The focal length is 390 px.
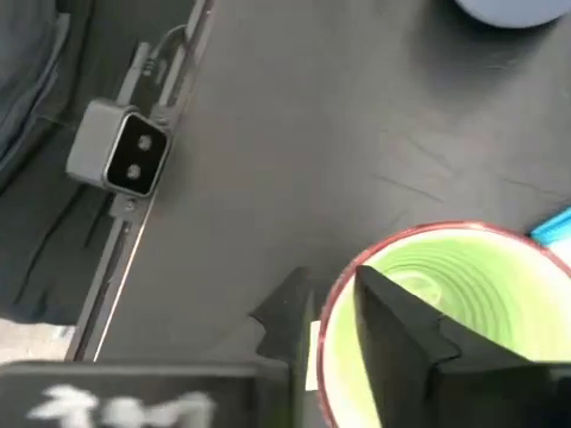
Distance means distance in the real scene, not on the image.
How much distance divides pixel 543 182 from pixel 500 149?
29mm

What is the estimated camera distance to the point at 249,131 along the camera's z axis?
9.34 inches

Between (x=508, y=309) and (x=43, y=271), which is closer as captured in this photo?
(x=508, y=309)

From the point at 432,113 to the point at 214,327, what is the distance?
0.179 m

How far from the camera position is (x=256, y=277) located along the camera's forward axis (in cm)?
22.7

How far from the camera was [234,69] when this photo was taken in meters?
0.243

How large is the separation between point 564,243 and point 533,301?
87 millimetres

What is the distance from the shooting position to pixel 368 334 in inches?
3.36

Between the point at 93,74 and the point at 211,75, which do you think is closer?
the point at 211,75

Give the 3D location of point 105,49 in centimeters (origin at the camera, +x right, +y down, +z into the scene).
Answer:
(-24.1, -22.1, 51.8)

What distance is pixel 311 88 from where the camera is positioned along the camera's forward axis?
0.234 m

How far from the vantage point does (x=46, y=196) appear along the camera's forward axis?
19.17 inches

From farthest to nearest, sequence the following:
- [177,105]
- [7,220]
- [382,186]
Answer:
[7,220] > [177,105] > [382,186]

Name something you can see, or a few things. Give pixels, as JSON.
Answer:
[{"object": "green mug", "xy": [465, 312]}]

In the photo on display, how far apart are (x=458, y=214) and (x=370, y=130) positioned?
7.0cm

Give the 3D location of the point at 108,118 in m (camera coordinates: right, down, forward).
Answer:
(-0.091, -0.049, 0.200)

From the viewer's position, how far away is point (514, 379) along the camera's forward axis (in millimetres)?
36

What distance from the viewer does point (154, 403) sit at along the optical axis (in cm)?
3.5
